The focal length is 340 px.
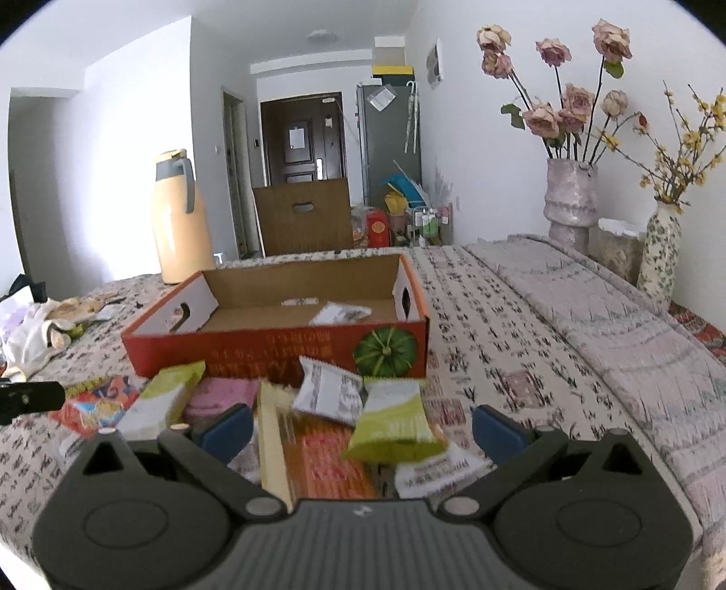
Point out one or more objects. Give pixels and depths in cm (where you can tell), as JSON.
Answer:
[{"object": "open red cardboard box", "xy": [272, 345], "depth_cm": 30.1}, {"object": "green packet", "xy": [395, 427], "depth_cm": 19.1}, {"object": "white packet", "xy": [340, 313]}]

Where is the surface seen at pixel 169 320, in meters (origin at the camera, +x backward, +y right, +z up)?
(-0.419, -0.274, 0.011)

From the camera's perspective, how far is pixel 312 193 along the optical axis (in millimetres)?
1286

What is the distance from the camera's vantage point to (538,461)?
0.222ft

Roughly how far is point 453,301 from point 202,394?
36.8 cm

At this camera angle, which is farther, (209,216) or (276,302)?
(209,216)

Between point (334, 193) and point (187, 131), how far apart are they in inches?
78.40

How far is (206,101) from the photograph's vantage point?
241.7 centimetres

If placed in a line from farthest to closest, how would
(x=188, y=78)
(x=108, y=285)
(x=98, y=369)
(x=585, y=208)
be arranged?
(x=188, y=78), (x=108, y=285), (x=585, y=208), (x=98, y=369)

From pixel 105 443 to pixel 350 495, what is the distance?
0.473 ft

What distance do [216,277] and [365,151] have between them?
2825 mm

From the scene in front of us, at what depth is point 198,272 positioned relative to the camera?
48.9 centimetres

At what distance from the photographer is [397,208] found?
8.752 feet

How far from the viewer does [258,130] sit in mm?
4008

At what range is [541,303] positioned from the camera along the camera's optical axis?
1.440 feet

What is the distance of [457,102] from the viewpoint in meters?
1.583

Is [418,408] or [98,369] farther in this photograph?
[98,369]

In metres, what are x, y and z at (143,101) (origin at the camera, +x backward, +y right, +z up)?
(-2.001, -1.966, 2.015)
